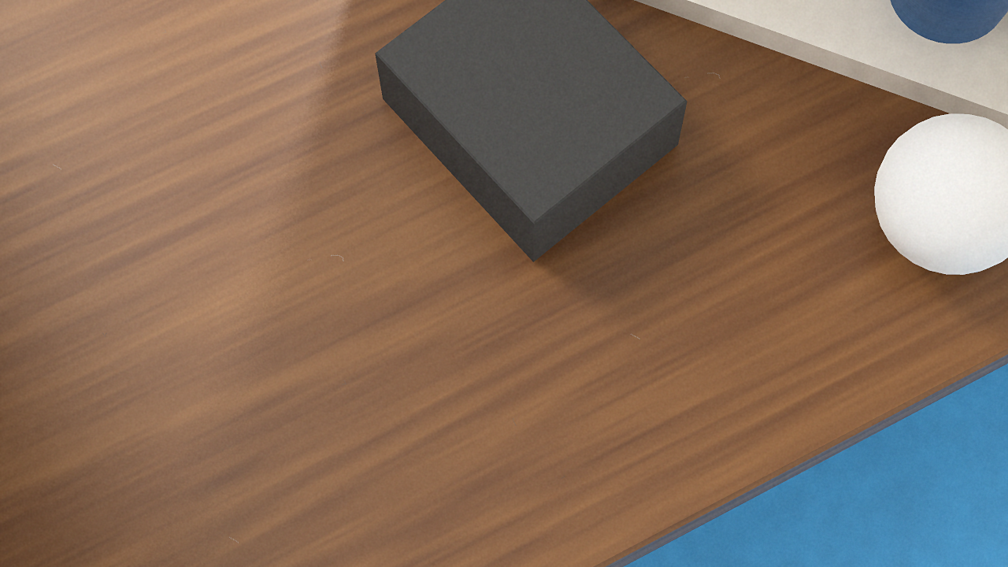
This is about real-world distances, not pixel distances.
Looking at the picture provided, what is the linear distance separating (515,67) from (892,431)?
71.7 cm

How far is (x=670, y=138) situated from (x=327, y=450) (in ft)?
0.649

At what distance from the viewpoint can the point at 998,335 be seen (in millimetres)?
731

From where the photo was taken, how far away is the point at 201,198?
2.476 ft

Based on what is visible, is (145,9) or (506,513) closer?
(506,513)

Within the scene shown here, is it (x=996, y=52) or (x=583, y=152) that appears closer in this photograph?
(x=583, y=152)

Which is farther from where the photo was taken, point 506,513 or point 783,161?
point 783,161

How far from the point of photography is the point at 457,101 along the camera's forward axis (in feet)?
2.358

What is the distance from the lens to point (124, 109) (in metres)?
0.769

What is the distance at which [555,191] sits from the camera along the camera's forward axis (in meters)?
0.705

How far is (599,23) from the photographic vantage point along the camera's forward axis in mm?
730

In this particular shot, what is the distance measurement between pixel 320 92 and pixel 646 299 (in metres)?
0.173

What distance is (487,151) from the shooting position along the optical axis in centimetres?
71.1

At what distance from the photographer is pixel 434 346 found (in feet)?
2.398

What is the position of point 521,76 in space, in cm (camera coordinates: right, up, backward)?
(0.7, 8.6, -72.2)

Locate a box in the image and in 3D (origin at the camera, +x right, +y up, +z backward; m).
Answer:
(531, 109), at (0.011, 0.072, -0.717)

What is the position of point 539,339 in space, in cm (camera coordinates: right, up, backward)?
(1.5, -2.4, -73.2)

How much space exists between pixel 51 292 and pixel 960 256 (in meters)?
0.381
